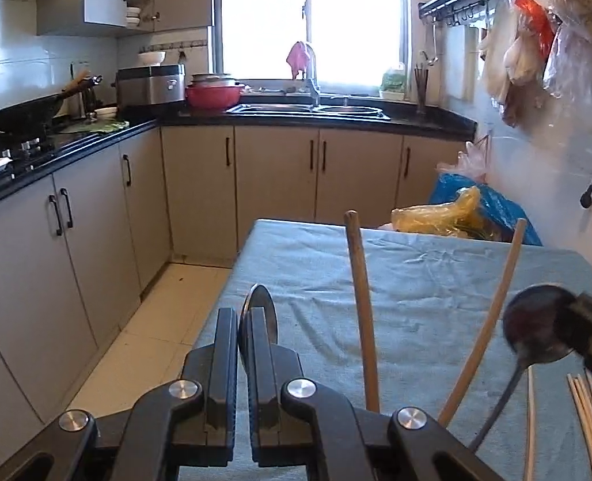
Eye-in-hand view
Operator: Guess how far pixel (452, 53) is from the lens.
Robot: Approximately 147.8 cm.
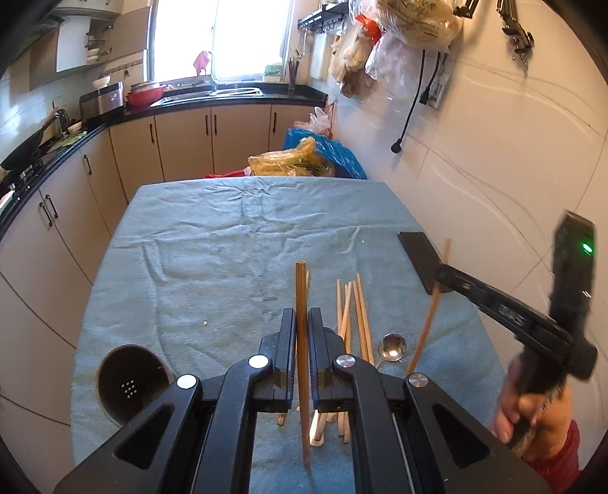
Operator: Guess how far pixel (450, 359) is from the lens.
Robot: Approximately 29.0 cm.
